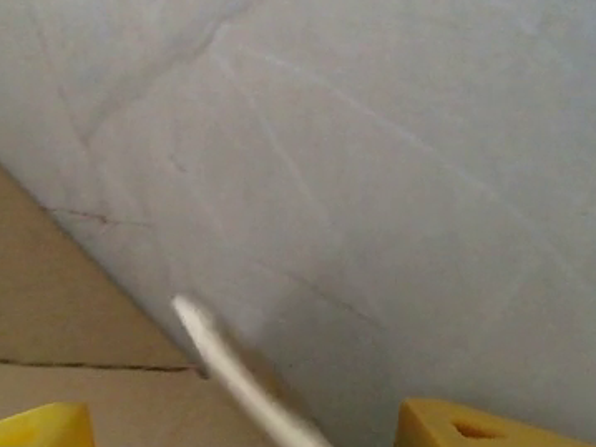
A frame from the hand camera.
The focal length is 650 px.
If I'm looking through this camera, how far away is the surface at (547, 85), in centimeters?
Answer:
That's 8.5 cm.
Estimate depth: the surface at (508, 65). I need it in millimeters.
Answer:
87 mm.
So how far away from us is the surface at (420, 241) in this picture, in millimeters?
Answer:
Somewhere near 96 mm.
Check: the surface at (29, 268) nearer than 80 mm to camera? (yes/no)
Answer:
no
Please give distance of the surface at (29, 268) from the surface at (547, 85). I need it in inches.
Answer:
Looks like 3.7 in.
